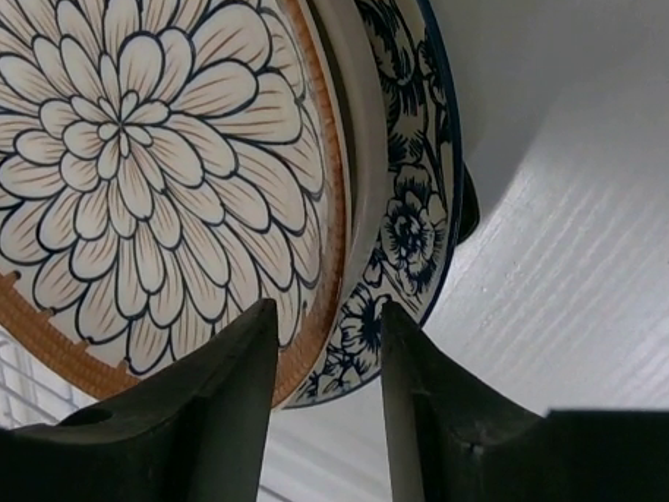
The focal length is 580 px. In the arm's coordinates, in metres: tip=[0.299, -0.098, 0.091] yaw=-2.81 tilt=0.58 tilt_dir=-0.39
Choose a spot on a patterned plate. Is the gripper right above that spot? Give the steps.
Patterned plate: at (410, 262)
Going straight down, the gripper lands at: (328, 312)
Offset right in the image ≈ 0.010 m
Offset up in the image ≈ 0.000 m
Image right, in the arm's axes = (cos(yaw), sin(yaw)) = (cos(-2.81), sin(-2.81)) = (-0.946, -0.326)
Image up, in the arm's axes = (-sin(yaw), cos(yaw)) = (0.326, -0.946)
Move = offset right × image right + offset up × image up = 0.010 × (-0.946, -0.326) + 0.000 × (0.326, -0.946) = (-0.009, -0.003) m
New position = tip + move = (0.299, -0.098) + (-0.009, -0.003) = (0.290, -0.101) m
Length of the move = √((-0.009)² + (-0.003)²) = 0.009 m
Lined up (within 0.02 m)? 0.009 < 0.02, so yes
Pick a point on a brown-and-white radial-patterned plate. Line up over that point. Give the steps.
Brown-and-white radial-patterned plate: at (104, 116)
Going straight down, the gripper lands at: (328, 312)
Offset right in the image ≈ -0.103 m
Offset up in the image ≈ 0.030 m
Image right, in the arm's axes = (cos(yaw), sin(yaw)) = (cos(-2.81), sin(-2.81)) = (-0.946, -0.326)
Image up, in the arm's axes = (-sin(yaw), cos(yaw)) = (0.326, -0.946)
Move = offset right × image right + offset up × image up = -0.103 × (-0.946, -0.326) + 0.030 × (0.326, -0.946) = (0.107, 0.005) m
New position = tip + move = (0.299, -0.098) + (0.107, 0.005) = (0.406, -0.093) m
Length of the move = √(0.107² + 0.005²) = 0.107 m
Lined up to begin with (within 0.02 m)? 0.107 ≥ 0.02, so no
